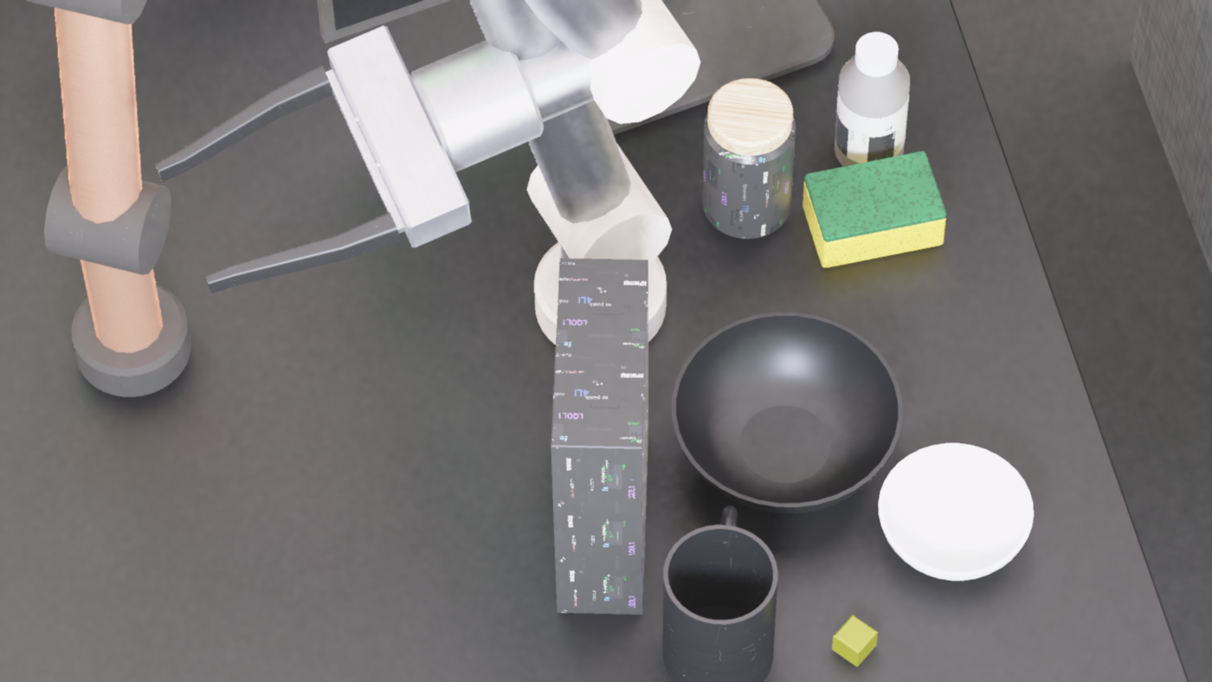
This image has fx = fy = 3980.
Estimate the distance that separates the mug at pixel (719, 605) and the box at pixel (601, 434).
=> 0.23m.
Estimate the distance that separates the bowl at pixel (787, 412) and point (735, 157).
=> 0.18m.
Estimate the distance that separates point (925, 591) and point (746, 681).
=> 0.15m.
Estimate the distance that separates point (675, 281) and point (970, 501).
=> 0.28m.
Estimate the distance that separates point (767, 382) and point (1202, 532).
=> 0.78m.
What's the distance from my viewpoint to the mug at pixel (719, 605)?
=> 2.73m.
From the camera's point of view, is point (767, 382) more than 5m away?
=> No.
